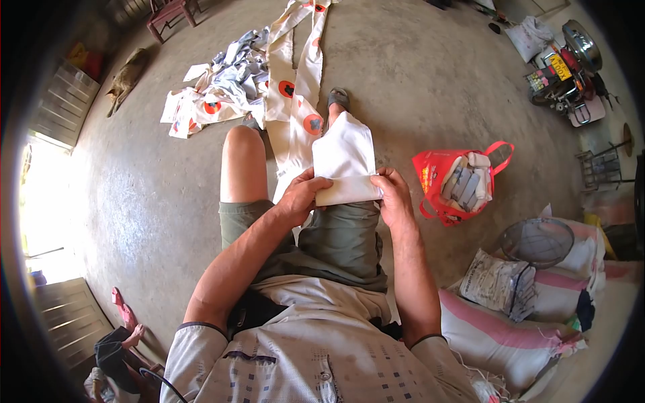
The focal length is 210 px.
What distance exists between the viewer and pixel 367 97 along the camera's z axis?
0.904 metres

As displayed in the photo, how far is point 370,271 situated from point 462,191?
0.526 meters

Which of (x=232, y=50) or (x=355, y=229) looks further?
(x=232, y=50)

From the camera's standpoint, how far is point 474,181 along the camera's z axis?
69.0 centimetres

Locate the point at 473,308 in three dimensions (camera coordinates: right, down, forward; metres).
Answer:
(0.668, 0.512, 0.757)

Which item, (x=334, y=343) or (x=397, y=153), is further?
(x=397, y=153)

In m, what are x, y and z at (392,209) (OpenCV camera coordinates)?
(0.108, 0.009, 0.396)

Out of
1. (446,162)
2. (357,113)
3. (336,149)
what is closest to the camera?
(336,149)

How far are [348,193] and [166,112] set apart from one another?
109.8cm

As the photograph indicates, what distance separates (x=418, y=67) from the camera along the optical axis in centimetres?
98.4

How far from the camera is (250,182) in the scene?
1.245 ft

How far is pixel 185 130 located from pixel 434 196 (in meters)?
1.141

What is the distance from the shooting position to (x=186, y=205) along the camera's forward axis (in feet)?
2.576

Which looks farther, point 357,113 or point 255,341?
point 357,113

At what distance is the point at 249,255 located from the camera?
0.322 m

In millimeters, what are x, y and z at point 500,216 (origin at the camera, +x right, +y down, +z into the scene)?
(1035, 78, 1003)

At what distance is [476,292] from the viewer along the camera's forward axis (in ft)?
2.569

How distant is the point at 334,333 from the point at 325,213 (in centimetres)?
24.6

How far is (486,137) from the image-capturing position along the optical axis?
1.029 m

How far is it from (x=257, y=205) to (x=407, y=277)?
1.104 feet

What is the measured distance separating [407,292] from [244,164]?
16.18 inches

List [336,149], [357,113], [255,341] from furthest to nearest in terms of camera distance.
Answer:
[357,113] → [336,149] → [255,341]

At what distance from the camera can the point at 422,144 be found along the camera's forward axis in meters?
0.945
